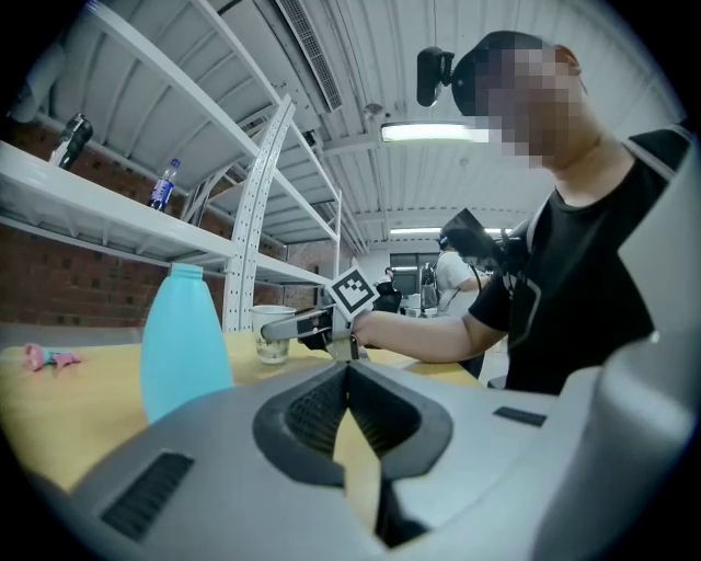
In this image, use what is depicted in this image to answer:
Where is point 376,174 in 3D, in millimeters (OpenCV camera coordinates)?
(412, -1692, 2343)

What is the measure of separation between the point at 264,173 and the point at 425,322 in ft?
2.553

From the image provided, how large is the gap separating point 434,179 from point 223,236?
116.29 inches

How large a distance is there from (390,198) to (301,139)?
2514 mm

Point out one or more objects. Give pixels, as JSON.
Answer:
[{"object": "bottle", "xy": [183, 340]}]

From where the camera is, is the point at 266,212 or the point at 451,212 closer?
the point at 266,212

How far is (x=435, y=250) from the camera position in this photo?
427.6 cm

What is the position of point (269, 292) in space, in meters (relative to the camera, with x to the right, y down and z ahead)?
(-0.765, 0.104, 1.485)

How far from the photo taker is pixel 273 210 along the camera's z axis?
984 mm

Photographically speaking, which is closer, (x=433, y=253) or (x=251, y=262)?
(x=251, y=262)

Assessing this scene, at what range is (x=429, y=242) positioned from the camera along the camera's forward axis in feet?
14.222

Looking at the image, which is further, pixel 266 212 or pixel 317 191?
pixel 317 191

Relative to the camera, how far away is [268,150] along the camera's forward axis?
56.5 centimetres

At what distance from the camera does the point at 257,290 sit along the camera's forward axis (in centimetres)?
134.5

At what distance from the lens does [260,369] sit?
23.1 centimetres

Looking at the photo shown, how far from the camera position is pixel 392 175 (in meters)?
2.337

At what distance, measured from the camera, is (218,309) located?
976 millimetres

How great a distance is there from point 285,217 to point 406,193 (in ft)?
8.318
